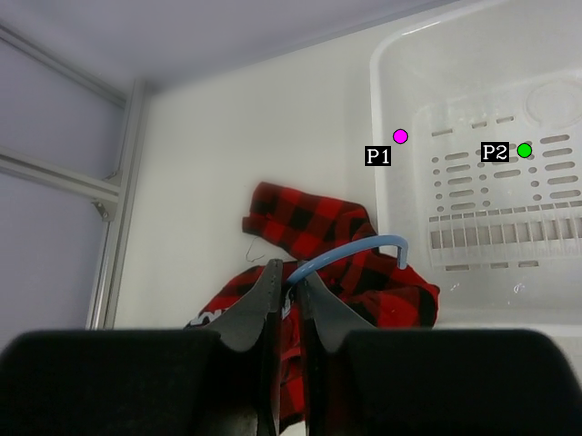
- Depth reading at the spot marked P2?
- 46.3 centimeters
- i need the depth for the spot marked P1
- 47.4 centimeters
